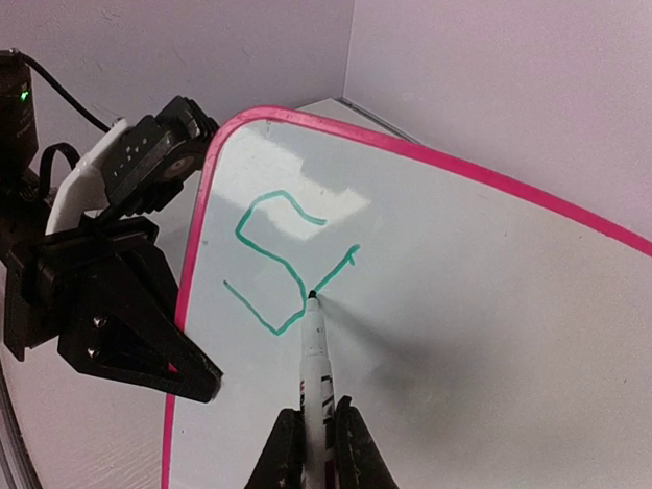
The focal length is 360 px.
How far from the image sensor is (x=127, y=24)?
36.9 centimetres

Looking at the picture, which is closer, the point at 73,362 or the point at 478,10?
the point at 73,362

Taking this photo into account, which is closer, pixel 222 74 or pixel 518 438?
pixel 518 438

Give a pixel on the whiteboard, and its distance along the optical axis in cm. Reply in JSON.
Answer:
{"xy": [460, 336], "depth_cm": 12.5}

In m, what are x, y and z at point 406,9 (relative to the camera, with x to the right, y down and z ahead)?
(0.144, -0.412, 0.530)

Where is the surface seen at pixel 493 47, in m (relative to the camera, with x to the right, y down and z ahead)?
(0.257, -0.299, 0.451)

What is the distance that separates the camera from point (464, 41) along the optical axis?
0.483 meters

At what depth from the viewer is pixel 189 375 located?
0.147 m

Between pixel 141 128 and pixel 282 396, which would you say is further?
pixel 282 396

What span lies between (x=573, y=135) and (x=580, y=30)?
0.152 meters

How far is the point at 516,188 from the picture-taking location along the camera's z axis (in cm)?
11.2

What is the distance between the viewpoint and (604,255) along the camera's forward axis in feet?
0.352

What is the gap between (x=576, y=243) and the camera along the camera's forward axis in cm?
10.9

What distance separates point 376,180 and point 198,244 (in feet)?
0.244

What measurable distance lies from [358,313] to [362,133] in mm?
65

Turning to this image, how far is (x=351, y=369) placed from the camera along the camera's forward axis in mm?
137

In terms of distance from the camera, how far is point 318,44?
2.041 feet

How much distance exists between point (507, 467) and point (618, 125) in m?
0.467
